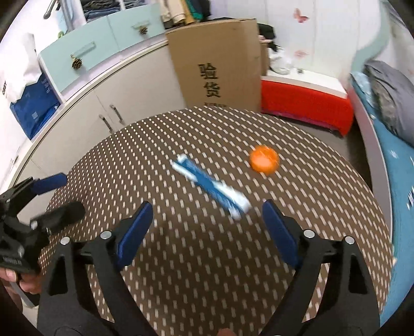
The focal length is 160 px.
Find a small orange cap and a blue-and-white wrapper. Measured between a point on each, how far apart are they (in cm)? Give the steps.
Small orange cap: at (264, 162), depth: about 16.3 cm
Blue-and-white wrapper: at (210, 189), depth: about 16.0 cm
Gap in the image plane: about 6.3 cm
Depth gap = 16.3 - 16.0 = 0.3 cm
Total distance = sqrt(gap in the image plane^2 + depth gap^2) = sqrt(6.3^2 + 0.3^2) = 6.3 cm
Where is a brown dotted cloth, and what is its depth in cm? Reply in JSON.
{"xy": [187, 270], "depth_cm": 11.5}
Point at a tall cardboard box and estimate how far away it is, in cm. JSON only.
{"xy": [219, 65], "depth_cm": 72.0}
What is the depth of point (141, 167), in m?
0.205
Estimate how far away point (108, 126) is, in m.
0.594
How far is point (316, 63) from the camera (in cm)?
92.2
